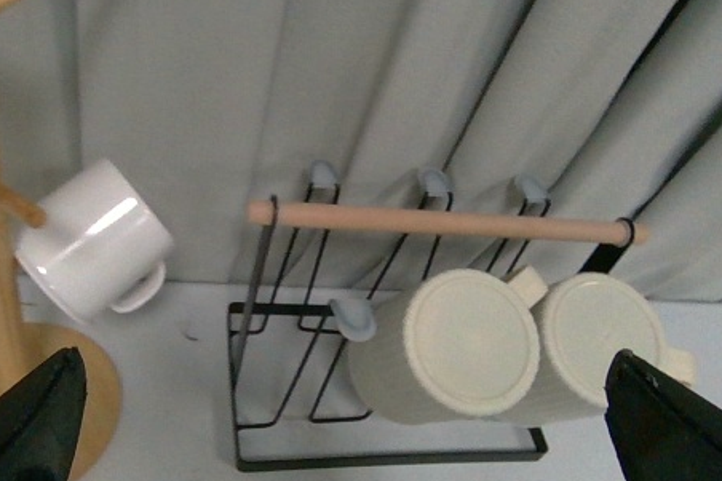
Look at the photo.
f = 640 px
Relative to the gripper, how far over to the left or right is the cup near column 96, row 254 (meters)? Roughly is fine. Tell me briefly. Answer: Looks like 0.10 metres to the left.
how far away is the cup near column 96, row 254 from the camera in this shot
Report lengths in meters. Roughly is fine. Answer in a sentence. Answer: It's about 0.32 metres away.
